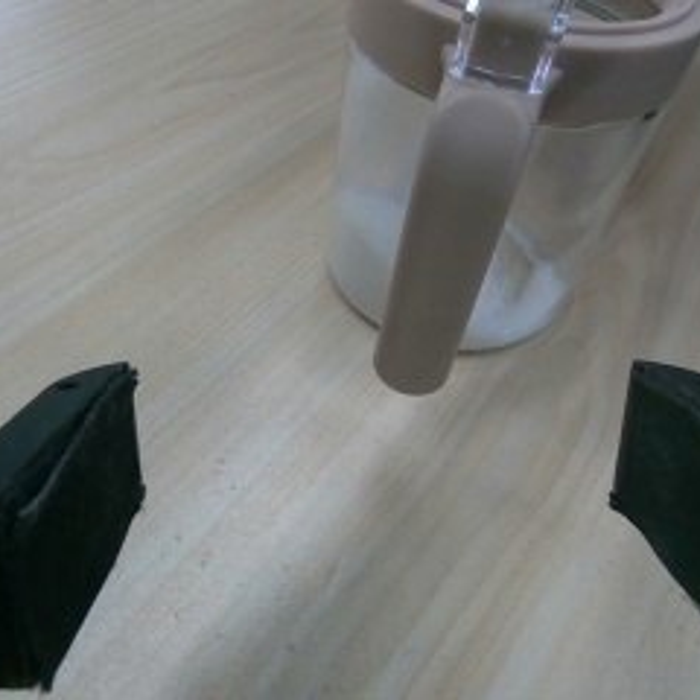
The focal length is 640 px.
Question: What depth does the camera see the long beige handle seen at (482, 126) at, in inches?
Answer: 4.2 inches

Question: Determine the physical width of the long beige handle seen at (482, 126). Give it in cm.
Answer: 1.7 centimeters

